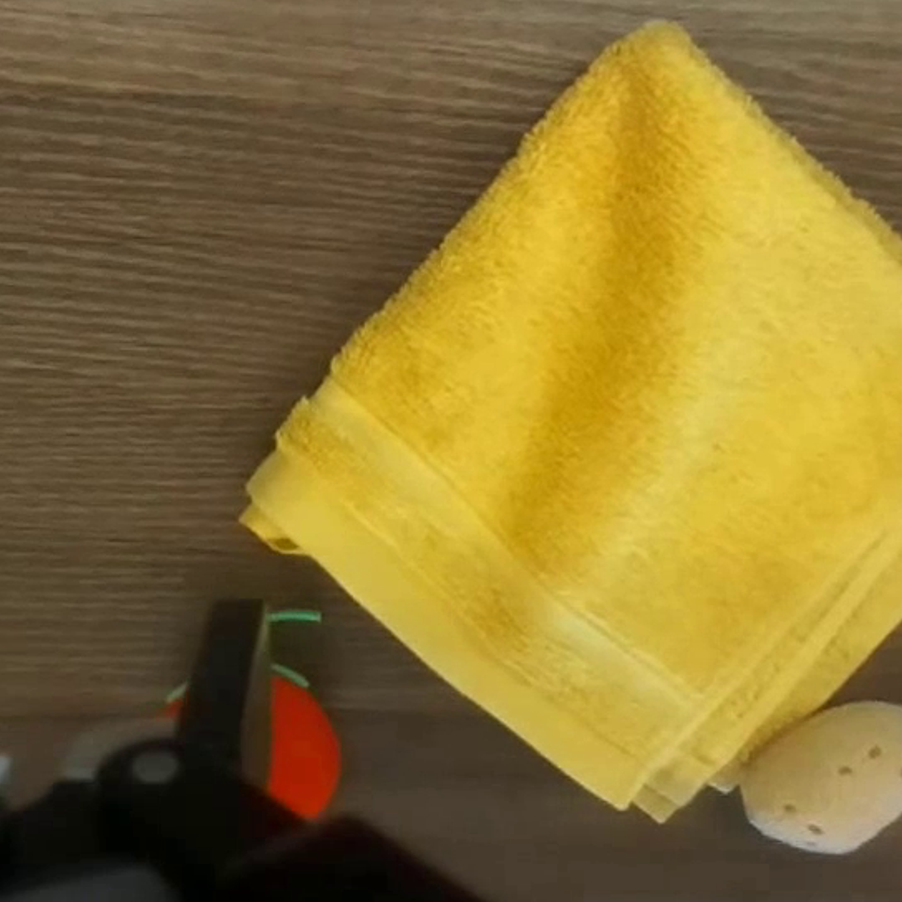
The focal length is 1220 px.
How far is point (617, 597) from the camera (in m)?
0.350
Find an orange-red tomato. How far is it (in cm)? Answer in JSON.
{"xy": [302, 753], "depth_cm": 37.2}
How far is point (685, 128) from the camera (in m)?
0.315
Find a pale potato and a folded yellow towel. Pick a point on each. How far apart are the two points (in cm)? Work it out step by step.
Pale potato: at (844, 775), depth ≈ 37.1 cm
Folded yellow towel: at (664, 423), depth ≈ 33.7 cm
Difference across the image ≈ 12.2 cm
Depth difference = 37.1 - 33.7 = 3.4 cm
Total distance = √(difference across the image² + depth difference²) = √(12.2² + 3.4²) = 12.7 cm
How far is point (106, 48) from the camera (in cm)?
32.4
